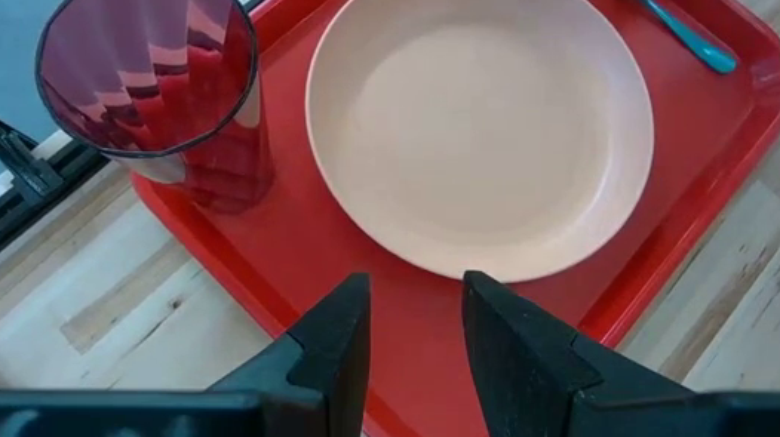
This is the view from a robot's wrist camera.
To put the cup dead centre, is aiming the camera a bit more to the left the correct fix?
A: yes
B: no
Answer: A
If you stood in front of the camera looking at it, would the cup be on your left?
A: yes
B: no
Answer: B
